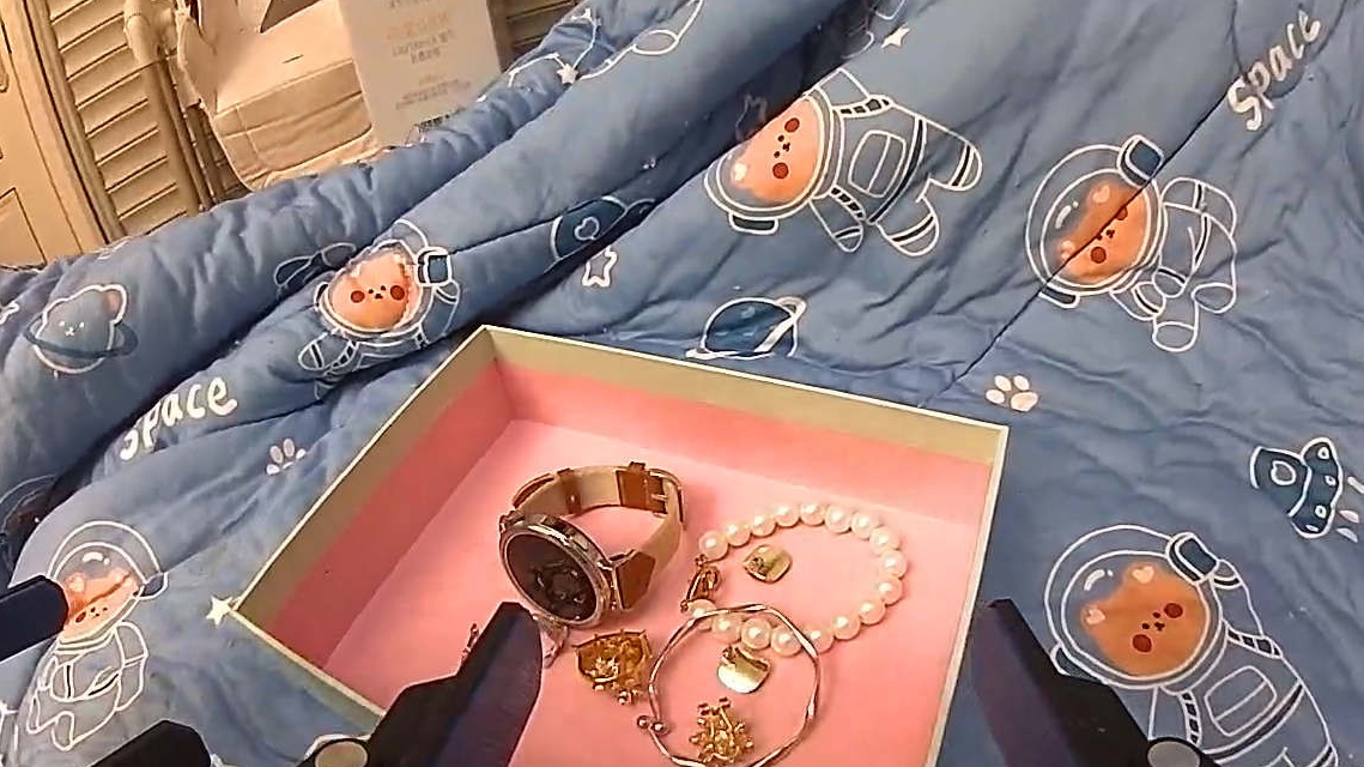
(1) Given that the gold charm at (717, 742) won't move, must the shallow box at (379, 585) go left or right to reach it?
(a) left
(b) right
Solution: b
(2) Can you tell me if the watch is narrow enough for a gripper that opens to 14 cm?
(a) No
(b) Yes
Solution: b
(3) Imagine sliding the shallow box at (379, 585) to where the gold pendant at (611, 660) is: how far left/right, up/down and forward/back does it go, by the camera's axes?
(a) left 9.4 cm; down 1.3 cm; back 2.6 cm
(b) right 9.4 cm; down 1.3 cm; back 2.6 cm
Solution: b
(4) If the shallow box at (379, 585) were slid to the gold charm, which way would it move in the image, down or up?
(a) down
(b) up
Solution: a
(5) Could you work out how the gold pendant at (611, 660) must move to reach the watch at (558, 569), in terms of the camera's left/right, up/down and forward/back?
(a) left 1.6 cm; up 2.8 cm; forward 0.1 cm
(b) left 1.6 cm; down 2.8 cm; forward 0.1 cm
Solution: a
